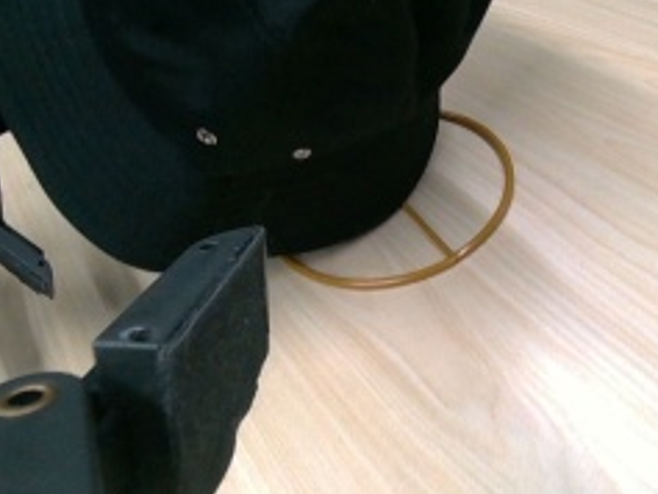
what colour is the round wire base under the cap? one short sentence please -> it's a gold or brass colour.
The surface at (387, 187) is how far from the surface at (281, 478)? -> I'd say 16.1 centimeters.
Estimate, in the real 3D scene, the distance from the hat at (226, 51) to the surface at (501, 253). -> Best guess: 18.3 centimeters.
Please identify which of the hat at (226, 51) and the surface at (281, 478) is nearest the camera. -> The hat at (226, 51) is the nearer one.
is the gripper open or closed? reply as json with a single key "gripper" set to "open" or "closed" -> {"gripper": "open"}
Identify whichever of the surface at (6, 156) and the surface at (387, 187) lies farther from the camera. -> The surface at (6, 156) is farther.
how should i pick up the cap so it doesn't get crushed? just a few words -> grip the brim gently
